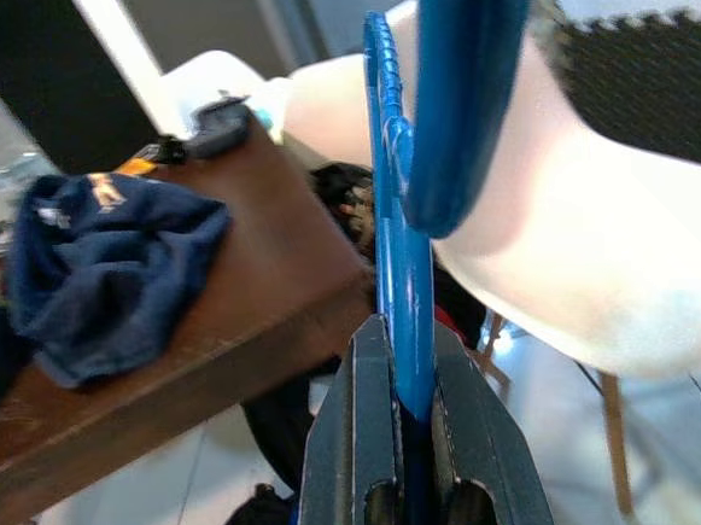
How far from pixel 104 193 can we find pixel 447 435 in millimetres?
571

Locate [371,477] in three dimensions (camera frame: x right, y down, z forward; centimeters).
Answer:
(0.3, 2.8, 6.4)

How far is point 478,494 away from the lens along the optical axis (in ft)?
0.208

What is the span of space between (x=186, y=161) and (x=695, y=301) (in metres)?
0.799

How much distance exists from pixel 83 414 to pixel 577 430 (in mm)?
866

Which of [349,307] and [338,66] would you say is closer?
[349,307]

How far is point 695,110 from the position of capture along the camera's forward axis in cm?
84.0

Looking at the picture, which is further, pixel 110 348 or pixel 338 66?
pixel 338 66

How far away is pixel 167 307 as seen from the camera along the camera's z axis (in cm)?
43.3

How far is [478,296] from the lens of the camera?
752 millimetres

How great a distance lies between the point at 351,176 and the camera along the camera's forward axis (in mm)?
819

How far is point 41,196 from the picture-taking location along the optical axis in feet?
1.778

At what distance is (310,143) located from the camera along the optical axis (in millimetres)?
909

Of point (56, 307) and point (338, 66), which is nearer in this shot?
point (56, 307)

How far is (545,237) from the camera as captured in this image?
2.571ft

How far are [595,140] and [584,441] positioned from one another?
21.77 inches

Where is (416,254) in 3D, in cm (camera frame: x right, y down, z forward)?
(1.1, -0.1, 8.3)
